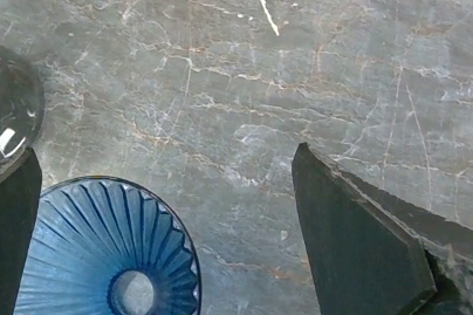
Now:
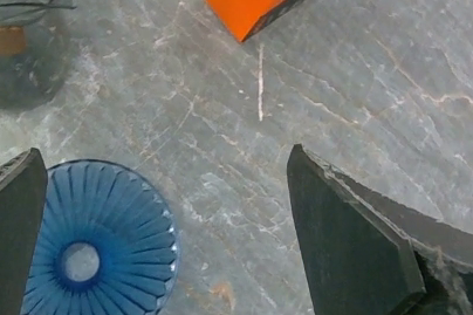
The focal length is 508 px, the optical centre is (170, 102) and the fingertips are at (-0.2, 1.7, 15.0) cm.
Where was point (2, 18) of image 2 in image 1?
out of view
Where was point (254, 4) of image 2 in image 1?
out of view
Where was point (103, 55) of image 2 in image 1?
[74, 61]
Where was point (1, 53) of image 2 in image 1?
out of view
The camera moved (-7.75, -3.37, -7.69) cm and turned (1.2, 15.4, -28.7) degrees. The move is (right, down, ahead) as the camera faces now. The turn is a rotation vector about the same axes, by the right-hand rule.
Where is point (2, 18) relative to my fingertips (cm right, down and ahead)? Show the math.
In image 1: out of view, so can't triangulate
Estimated depth ≈ 26.1 cm
Right of the camera = (x - centre x) × depth / focal length = (2 - 170) × 26.1 / 508 = -8.6 cm
Down from the camera = (y - centre y) × depth / focal length = (18 - 102) × 26.1 / 508 = -4.3 cm
Offset = (right, down, depth) - fingertips = (-8.6, -4.3, 26.1) - (-0.2, 1.7, 15.0) = (-8.4, -6.0, 11.1) cm
Between the fingers? no
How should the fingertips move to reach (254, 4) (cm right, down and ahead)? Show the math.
In image 1: out of view, so can't triangulate
Estimated depth ≈ 38.1 cm
Right of the camera = (x - centre x) × depth / focal length = (254 - 170) × 38.1 / 508 = 6.3 cm
Down from the camera = (y - centre y) × depth / focal length = (4 - 102) × 38.1 / 508 = -7.4 cm
Offset = (right, down, depth) - fingertips = (6.3, -7.4, 38.1) - (-0.2, 1.7, 15.0) = (6.5, -9.1, 23.1) cm
Between the fingers? no
